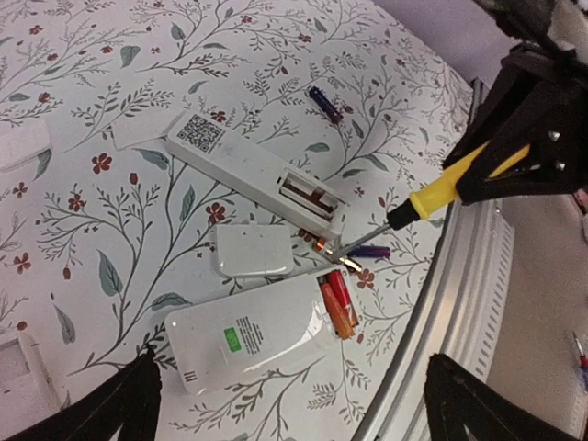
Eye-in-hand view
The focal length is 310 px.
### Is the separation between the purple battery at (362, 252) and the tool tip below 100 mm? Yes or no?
No.

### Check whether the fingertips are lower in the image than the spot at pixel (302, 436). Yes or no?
No.

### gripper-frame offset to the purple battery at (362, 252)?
57 mm right; 48 mm down; 153 mm forward.

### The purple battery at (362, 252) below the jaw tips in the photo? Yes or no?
No.

